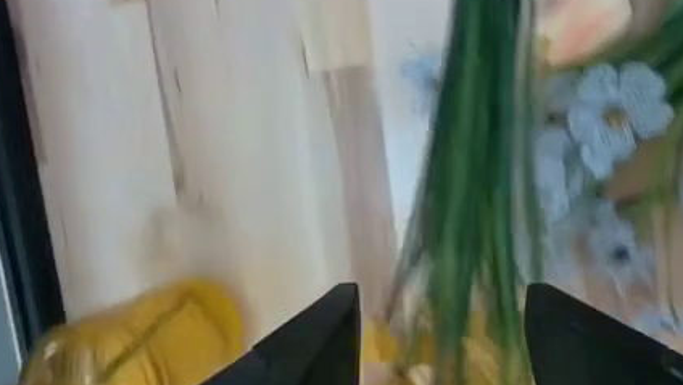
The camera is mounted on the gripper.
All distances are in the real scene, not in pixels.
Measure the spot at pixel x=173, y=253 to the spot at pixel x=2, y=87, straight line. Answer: 148 mm
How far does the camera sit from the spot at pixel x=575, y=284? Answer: 258 mm
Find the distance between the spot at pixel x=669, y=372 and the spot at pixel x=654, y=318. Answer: 223 mm
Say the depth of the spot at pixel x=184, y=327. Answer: 282 mm
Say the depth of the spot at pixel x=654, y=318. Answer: 247 mm
